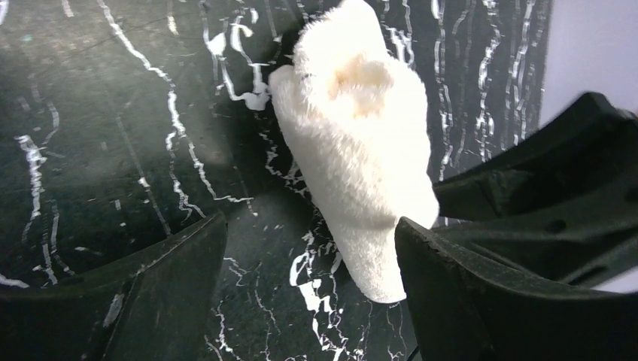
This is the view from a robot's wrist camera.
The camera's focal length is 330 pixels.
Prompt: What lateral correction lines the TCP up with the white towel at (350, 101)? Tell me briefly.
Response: From here, 0.018 m to the right.

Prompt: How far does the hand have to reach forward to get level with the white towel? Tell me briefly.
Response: 0.036 m more.

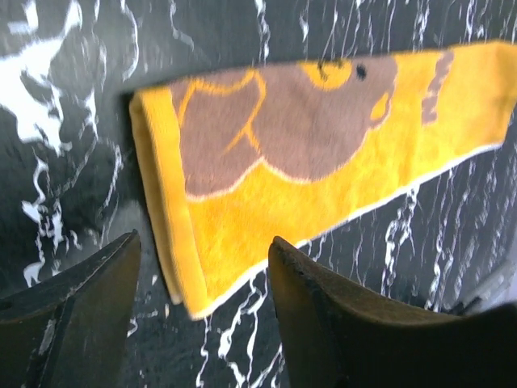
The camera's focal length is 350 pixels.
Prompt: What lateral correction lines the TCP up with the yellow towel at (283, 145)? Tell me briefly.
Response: From here, 0.048 m to the right.

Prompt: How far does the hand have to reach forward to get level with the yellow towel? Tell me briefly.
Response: 0.080 m more.

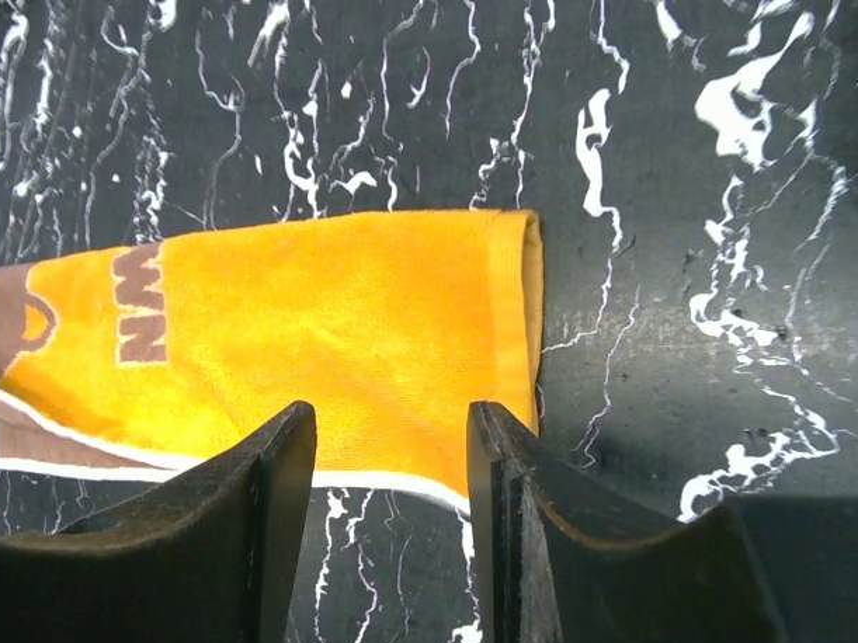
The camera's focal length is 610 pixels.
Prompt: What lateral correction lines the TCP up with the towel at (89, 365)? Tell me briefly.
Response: From here, 0.176 m to the left.

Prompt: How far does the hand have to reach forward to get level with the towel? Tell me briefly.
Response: 0.127 m more.

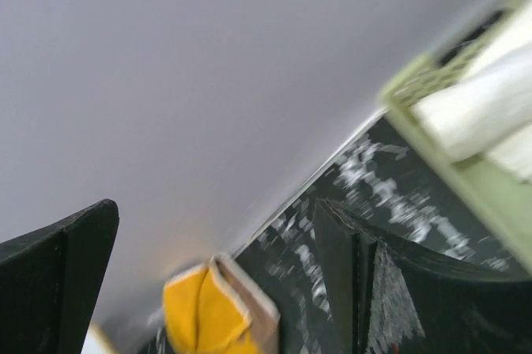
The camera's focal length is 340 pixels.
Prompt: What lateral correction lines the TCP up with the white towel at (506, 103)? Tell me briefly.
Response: From here, 0.264 m to the right.

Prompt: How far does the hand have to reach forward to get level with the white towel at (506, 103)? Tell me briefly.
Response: 0.160 m more.

